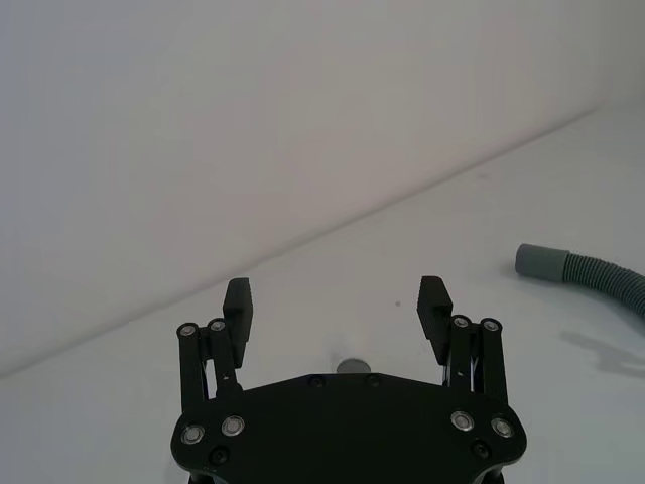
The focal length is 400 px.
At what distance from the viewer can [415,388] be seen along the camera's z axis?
10.9 cm

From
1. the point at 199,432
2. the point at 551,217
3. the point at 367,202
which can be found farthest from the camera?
the point at 367,202

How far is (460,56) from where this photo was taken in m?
0.515

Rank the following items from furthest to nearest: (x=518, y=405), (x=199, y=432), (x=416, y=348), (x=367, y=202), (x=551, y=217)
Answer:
1. (x=367, y=202)
2. (x=551, y=217)
3. (x=416, y=348)
4. (x=518, y=405)
5. (x=199, y=432)

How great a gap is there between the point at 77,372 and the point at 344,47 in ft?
1.465

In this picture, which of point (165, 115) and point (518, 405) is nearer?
point (518, 405)

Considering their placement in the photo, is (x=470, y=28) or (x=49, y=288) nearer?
(x=49, y=288)

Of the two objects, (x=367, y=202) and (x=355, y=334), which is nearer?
(x=355, y=334)

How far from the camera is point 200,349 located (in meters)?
0.143

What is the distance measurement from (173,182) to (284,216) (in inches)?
5.43

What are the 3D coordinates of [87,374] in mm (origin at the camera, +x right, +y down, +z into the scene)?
(-238, 133, 399)

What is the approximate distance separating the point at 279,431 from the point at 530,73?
66.4 cm

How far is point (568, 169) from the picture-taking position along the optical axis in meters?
0.530

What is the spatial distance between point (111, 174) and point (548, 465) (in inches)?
15.64

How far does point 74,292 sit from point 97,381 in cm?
9.1

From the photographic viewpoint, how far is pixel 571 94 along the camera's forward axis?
0.652m

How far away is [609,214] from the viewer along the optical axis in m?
0.428

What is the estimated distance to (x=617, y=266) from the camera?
1.048 ft

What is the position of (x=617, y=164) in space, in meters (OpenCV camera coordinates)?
(0.388, -0.103, 0.515)

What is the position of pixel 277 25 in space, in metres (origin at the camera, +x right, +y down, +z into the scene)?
(-0.043, -0.215, 0.389)

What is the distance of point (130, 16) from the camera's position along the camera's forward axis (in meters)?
0.320

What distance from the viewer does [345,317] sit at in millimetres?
401

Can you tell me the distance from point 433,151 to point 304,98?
0.229 metres
